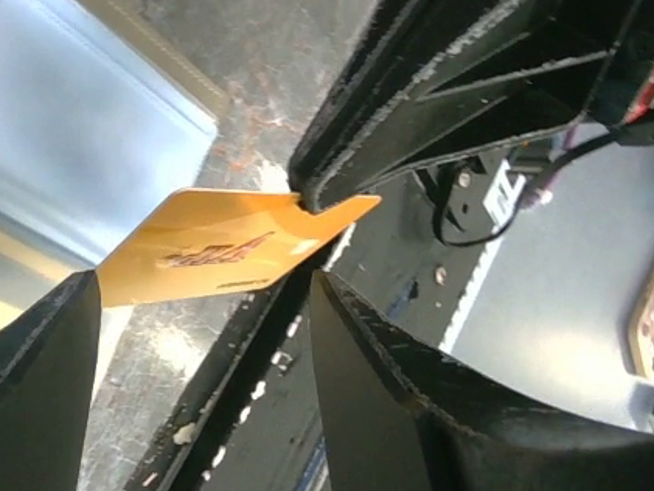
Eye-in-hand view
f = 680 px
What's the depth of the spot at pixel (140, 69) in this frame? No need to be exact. About 22cm.
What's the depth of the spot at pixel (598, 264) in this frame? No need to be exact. About 59cm.
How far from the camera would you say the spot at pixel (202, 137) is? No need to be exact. About 25cm.
